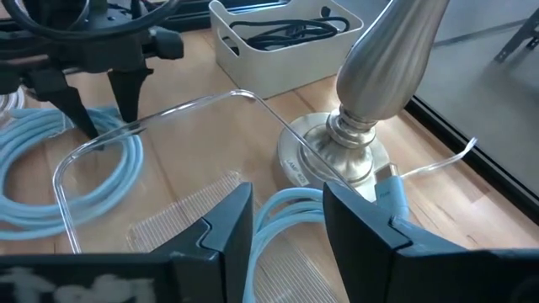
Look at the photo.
Operator: Which side of the fingers is the white bin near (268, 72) on, and how far over?
Robot: 12 millimeters to the left.
Operator: how far do I still have to push forward to be even with the white bin
Robot: 261 millimeters.
Operator: how far is the white bin off the gripper line vertically in the hand cam
Robot: 26 millimeters up.
